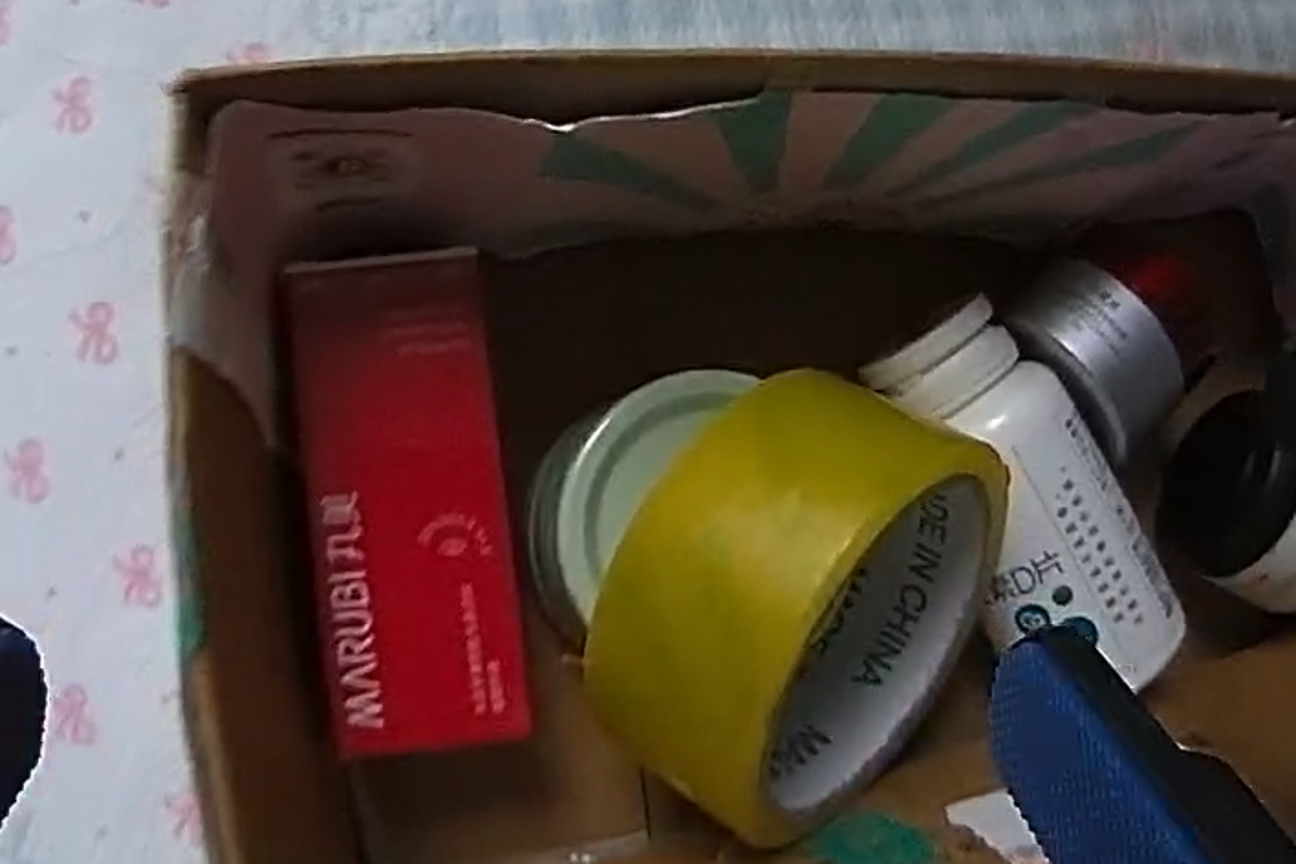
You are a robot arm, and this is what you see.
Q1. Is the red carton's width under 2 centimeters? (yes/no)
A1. no

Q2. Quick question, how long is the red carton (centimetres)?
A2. 10.3

